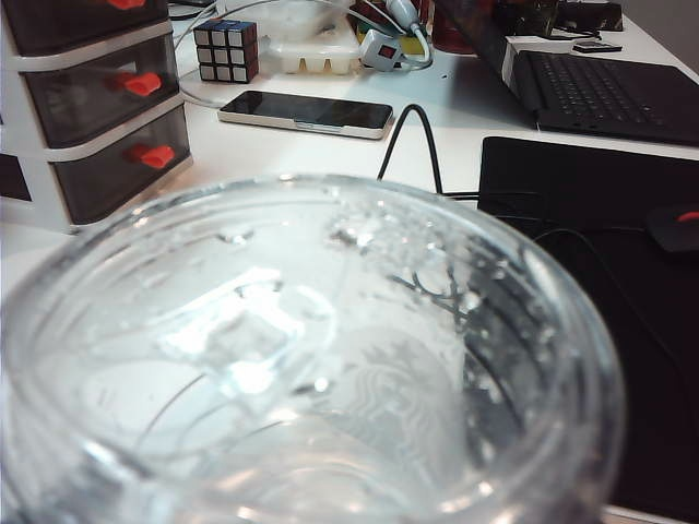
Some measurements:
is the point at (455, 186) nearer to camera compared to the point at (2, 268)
nope
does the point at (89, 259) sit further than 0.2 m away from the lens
yep
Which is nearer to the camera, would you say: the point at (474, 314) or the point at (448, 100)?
the point at (474, 314)
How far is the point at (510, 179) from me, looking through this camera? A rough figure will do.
~0.39 m
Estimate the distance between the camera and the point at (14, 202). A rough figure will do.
~0.31 m
